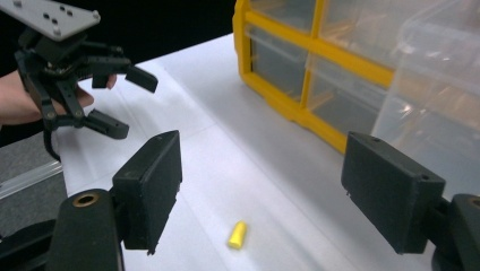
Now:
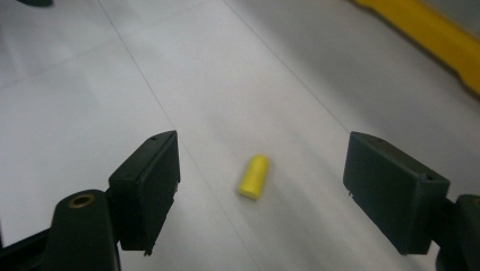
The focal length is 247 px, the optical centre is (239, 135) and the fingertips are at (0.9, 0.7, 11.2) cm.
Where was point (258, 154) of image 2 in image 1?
[241, 220]
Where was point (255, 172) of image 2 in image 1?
[238, 231]
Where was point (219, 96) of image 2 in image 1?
[216, 186]
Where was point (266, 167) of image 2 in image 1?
[245, 228]
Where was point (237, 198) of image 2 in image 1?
[227, 248]
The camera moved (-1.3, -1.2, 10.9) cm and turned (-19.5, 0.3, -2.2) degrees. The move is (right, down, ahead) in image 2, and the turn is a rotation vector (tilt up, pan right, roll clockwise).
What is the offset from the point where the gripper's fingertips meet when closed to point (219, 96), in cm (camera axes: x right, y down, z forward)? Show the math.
Same point in image 1: (216, 186)
Lens distortion: small
With the camera's turn undone = (216, 186) rotated by (19.5, -0.3, 2.2) degrees = (215, 100)
Parallax in x = 215 - 219 = -4 px, too small to triangulate
Depth by eye ≈ 17.1 cm
Right of the camera = (x - centre x) × depth / focal length = (219 - 239) × 17.1 / 247 = -1.4 cm
Down from the camera = (y - centre y) × depth / focal length = (96 - 135) × 17.1 / 247 = -2.7 cm
Offset = (right, down, depth) - fingertips = (-1.4, -2.7, 17.1) - (0.9, 0.7, 11.2) = (-2.3, -3.4, 5.9) cm
Between the fingers? no
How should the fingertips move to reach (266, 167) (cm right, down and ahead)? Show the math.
Same point in image 1: (245, 228)
Lens distortion: small
With the camera's turn undone = (245, 228) rotated by (19.5, -0.3, 2.2) degrees = (242, 140)
Parallax in y = 140 - 167 = -27 px
Pixels from centre = 140 - 135 = 5 px
Depth = (focal length × move down - pixels from centre × move ahead) / parallax = (247 × (-1.2) - 5 × 10.9) / (-27) = (-296.4 - 54.5) / (-27) = -350.9 / (-27) = 13.0 cm
Right of the camera = (x - centre x) × depth / focal length = (266 - 239) × 13.0 / 247 = 1.4 cm
Down from the camera = (y - centre y) × depth / focal length = (167 - 135) × 13.0 / 247 = 1.7 cm
Offset = (right, down, depth) - fingertips = (1.4, 1.7, 13.0) - (0.9, 0.7, 11.2) = (0.5, 1.0, 1.8) cm
Between the fingers? maybe
